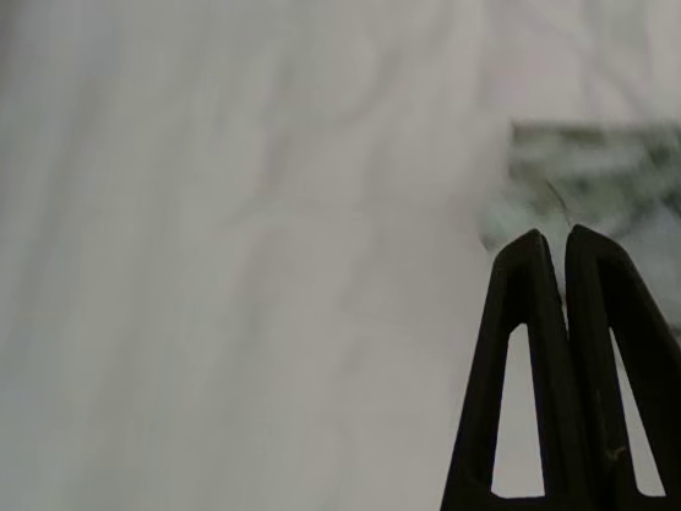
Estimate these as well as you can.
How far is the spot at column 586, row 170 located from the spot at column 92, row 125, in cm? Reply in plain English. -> The vector from the spot at column 586, row 170 to the spot at column 92, row 125 has a length of 30.6 centimetres.
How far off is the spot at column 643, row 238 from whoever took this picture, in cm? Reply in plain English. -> From the lens, the spot at column 643, row 238 is about 39.6 centimetres away.
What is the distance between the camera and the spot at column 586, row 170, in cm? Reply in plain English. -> The distance between the lens and the spot at column 586, row 170 is 40.8 centimetres.
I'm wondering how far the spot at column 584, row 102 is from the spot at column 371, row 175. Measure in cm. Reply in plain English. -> Measured point to point, the spot at column 371, row 175 and the spot at column 584, row 102 are 13.8 centimetres apart.
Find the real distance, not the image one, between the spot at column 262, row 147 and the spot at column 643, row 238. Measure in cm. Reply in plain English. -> The estimated distance from the spot at column 643, row 238 to the spot at column 262, row 147 is 23.5 centimetres.
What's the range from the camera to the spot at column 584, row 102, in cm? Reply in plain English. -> The spot at column 584, row 102 sits 46.8 centimetres from the camera.
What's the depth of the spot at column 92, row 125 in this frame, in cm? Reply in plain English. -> Looking through the camera, the spot at column 92, row 125 is about 52.7 centimetres away.
